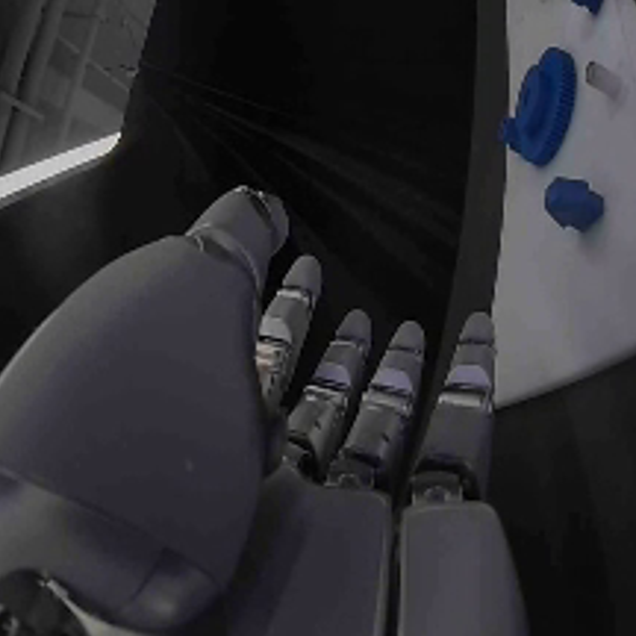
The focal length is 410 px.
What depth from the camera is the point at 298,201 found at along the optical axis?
1163 mm

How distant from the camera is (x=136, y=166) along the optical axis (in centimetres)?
129.2

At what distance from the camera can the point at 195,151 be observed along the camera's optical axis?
126.3 cm

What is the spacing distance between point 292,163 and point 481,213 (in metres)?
0.936

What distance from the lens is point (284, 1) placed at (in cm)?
124.1

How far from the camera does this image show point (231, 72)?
1.284 m

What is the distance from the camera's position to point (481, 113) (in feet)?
1.374

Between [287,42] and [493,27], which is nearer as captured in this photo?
[493,27]

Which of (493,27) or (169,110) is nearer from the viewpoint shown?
(493,27)

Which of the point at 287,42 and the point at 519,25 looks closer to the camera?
the point at 519,25

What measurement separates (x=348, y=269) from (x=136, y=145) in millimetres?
880

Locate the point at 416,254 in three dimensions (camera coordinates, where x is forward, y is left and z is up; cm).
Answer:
(111.1, -27.2, 12.9)

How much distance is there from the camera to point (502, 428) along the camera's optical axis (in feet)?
0.788

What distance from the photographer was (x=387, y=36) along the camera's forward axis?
1182 mm

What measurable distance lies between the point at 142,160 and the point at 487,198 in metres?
1.273

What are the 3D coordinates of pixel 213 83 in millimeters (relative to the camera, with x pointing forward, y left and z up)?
(1293, 350, 669)

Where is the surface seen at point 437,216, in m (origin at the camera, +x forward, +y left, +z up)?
(1.166, -0.353, 0.221)

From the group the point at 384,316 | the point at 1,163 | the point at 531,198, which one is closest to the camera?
the point at 531,198

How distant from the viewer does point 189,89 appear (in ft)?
4.313

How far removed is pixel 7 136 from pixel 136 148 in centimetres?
179.6

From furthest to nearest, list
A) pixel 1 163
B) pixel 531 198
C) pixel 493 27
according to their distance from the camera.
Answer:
pixel 1 163, pixel 493 27, pixel 531 198

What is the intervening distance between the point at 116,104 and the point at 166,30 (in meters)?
2.423

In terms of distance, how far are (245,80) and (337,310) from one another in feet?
2.442
